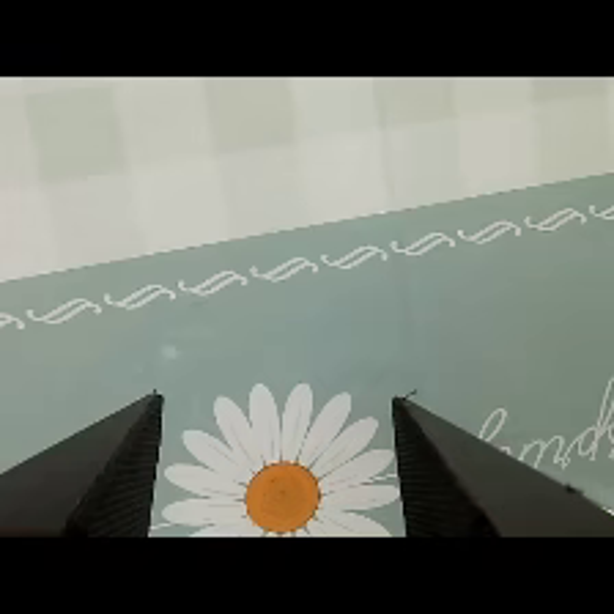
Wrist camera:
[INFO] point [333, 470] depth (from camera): 33.4 centimeters
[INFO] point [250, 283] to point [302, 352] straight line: 4.2 centimeters
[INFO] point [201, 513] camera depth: 32.7 centimeters
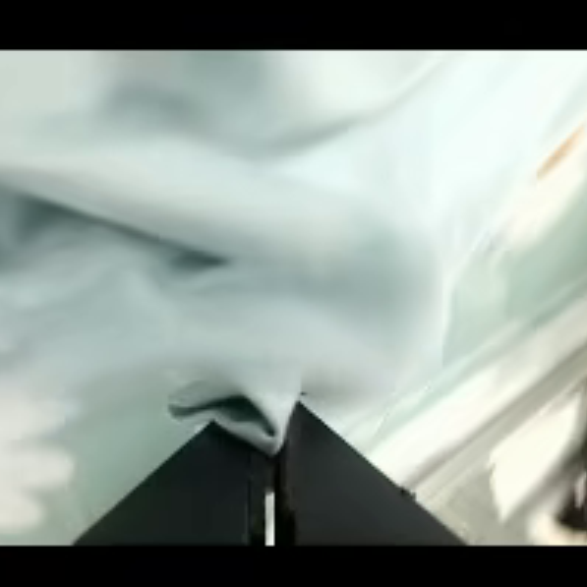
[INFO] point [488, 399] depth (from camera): 44.9 centimeters
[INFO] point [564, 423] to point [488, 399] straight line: 13.7 centimeters
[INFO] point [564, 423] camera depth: 55.0 centimeters
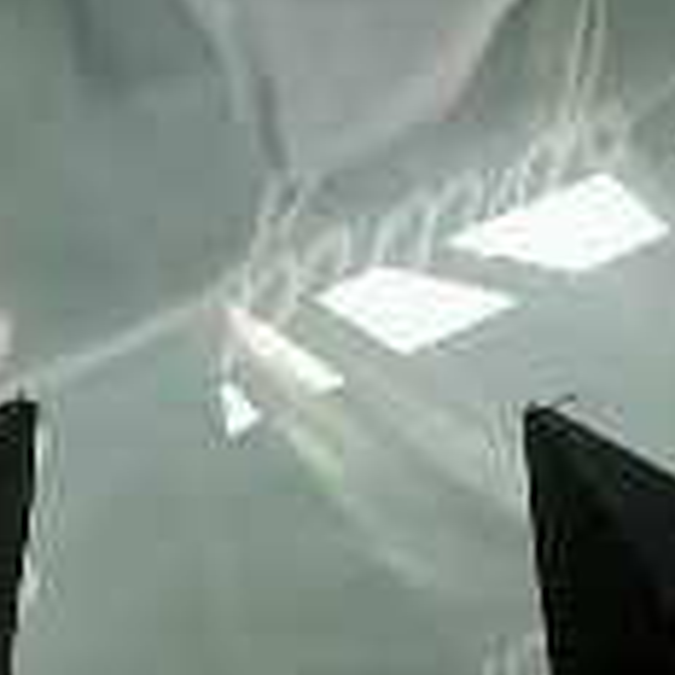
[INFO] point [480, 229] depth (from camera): 27.0 centimeters
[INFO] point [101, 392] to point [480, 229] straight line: 8.1 centimeters
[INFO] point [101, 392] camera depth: 23.4 centimeters
